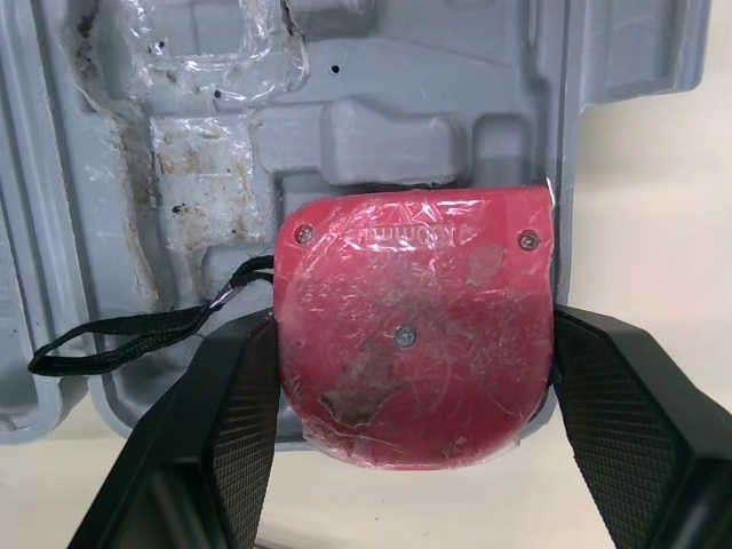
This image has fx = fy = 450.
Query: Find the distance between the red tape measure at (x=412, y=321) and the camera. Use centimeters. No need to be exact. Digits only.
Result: 9
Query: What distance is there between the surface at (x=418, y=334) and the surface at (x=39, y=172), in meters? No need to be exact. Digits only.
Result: 0.10
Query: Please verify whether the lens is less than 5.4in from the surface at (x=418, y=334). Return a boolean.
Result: True
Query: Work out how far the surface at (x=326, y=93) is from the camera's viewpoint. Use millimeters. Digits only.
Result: 119
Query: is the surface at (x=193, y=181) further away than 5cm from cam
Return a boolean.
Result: True
